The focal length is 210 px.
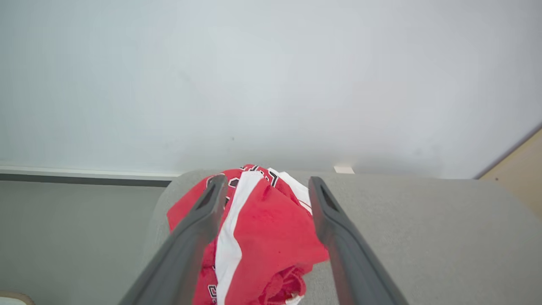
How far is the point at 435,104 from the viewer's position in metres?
0.543

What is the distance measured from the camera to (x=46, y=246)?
566 millimetres

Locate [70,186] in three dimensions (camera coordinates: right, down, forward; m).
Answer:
(-0.702, 0.059, 0.705)

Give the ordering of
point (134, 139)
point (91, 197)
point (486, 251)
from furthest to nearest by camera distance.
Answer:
point (91, 197)
point (134, 139)
point (486, 251)

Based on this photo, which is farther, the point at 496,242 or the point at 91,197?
the point at 91,197

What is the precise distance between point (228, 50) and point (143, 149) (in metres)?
0.397

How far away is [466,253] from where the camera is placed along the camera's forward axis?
362 millimetres

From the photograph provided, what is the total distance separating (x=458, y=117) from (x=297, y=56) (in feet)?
1.671

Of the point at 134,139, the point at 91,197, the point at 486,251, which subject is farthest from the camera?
the point at 91,197

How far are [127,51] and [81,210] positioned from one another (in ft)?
1.798

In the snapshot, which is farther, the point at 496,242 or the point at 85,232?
the point at 85,232

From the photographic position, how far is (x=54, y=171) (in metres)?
0.658

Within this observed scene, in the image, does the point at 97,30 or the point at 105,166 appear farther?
the point at 105,166

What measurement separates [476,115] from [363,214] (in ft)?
1.687

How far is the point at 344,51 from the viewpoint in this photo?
0.446m

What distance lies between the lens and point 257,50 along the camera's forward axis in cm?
44.2

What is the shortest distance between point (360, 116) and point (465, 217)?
33.6 cm

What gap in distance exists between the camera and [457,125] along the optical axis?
1.943ft

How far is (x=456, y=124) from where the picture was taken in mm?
590

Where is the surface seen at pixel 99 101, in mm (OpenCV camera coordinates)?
(-430, -173, 507)

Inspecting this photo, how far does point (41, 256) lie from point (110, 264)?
0.630 feet

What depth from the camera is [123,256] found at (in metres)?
0.596

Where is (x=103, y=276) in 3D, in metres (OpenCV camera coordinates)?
(-0.459, 0.294, 0.551)
